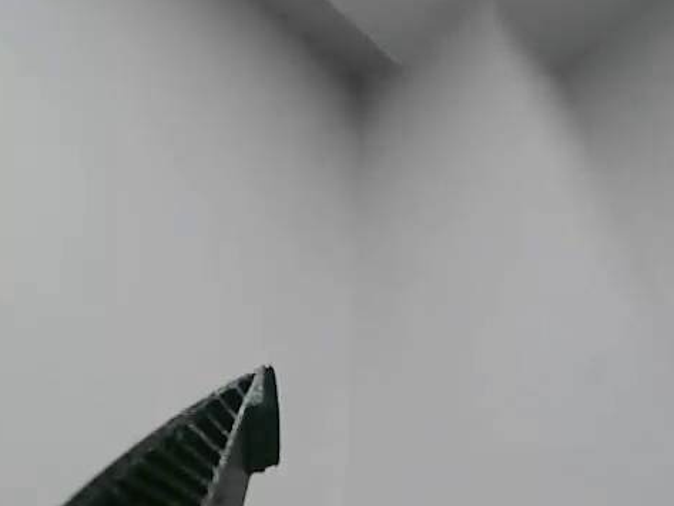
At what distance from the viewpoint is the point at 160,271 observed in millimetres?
649

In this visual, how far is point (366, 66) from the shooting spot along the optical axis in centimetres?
116.4

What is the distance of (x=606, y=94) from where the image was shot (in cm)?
96.9

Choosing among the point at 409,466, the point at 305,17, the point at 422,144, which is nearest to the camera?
the point at 409,466

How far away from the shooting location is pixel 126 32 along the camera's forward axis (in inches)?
30.22

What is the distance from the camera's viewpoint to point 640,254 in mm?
792

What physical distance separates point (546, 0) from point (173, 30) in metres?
0.586

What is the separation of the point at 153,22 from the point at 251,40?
0.633 ft

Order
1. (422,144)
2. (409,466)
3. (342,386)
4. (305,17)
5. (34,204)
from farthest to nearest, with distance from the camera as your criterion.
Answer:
(305,17) > (422,144) > (342,386) > (409,466) > (34,204)

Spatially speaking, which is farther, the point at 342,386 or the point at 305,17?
the point at 305,17

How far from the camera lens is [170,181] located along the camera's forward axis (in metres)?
0.715

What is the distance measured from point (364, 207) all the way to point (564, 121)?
1.012 ft

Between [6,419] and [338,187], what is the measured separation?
593 mm

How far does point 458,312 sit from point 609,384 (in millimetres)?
192

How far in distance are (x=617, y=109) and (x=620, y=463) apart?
573 mm

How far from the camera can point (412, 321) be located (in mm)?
784

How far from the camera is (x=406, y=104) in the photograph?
103.7 centimetres

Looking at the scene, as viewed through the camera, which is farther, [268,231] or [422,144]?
[422,144]

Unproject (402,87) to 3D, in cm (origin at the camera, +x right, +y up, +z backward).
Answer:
(10.9, 27.4, -107.2)

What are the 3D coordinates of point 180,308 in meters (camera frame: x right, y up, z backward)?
(-0.159, -0.056, -0.646)

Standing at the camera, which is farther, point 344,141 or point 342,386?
point 344,141

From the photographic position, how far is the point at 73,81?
2.208 feet

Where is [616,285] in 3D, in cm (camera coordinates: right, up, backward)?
(27.6, -3.3, -64.4)
